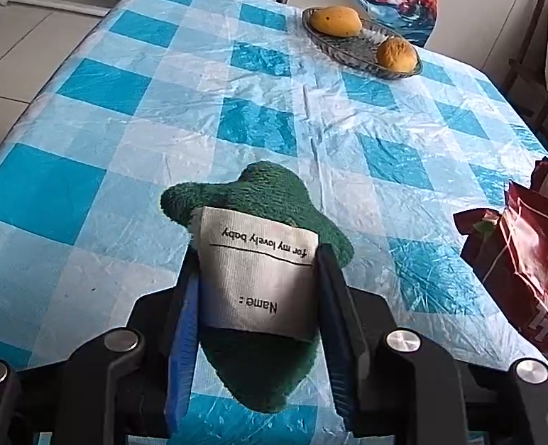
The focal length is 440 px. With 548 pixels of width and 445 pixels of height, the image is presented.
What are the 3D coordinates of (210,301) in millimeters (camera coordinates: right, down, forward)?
(-15, 20, 106)

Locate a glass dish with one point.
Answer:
[359,40]

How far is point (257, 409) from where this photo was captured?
0.115 meters

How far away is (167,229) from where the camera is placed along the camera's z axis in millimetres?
205

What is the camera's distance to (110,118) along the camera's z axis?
0.815ft

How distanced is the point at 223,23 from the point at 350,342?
399 mm

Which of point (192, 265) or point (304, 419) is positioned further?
point (304, 419)

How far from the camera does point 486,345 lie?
0.687 feet

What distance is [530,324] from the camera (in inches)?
6.76

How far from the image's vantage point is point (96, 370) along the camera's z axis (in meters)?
0.071

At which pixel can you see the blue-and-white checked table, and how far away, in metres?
(187,82), 0.307 metres

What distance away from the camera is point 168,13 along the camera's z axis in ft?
1.266

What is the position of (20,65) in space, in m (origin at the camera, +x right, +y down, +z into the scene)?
(-0.669, -0.388, 0.955)

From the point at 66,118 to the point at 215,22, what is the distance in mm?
231

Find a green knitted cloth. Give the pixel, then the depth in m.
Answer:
(259, 193), 0.122 m

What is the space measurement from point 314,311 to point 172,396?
0.048m

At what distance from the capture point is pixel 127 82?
28.2 centimetres

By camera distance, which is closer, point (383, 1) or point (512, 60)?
point (383, 1)

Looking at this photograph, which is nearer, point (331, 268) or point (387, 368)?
point (387, 368)

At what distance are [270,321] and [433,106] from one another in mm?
382
